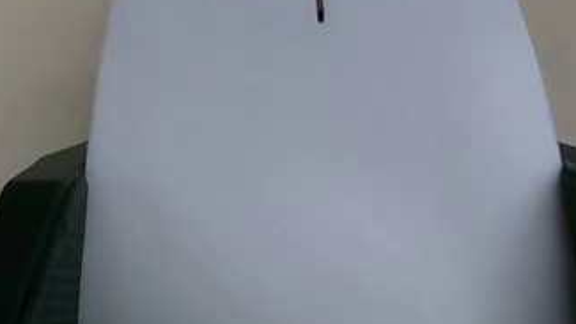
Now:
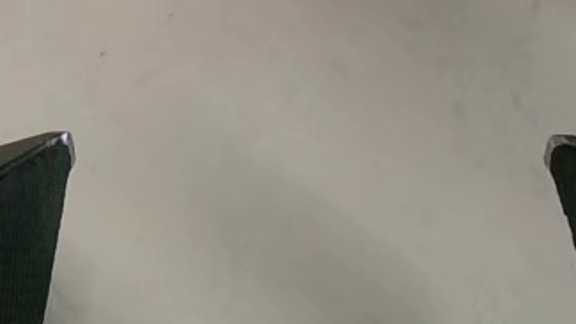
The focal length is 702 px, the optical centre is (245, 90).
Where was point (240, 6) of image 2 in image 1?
out of view
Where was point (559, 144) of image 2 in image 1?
on the gripper
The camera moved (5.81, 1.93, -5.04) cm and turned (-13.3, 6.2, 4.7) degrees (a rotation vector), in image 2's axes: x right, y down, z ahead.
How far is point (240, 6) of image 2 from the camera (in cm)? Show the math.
Match in image 1: out of view, so can't triangulate
Estimated depth ≈ 17.8 cm
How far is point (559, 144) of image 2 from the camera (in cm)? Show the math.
Match in image 1: it moves with the camera, so can't triangulate
Estimated depth ≈ 10.0 cm
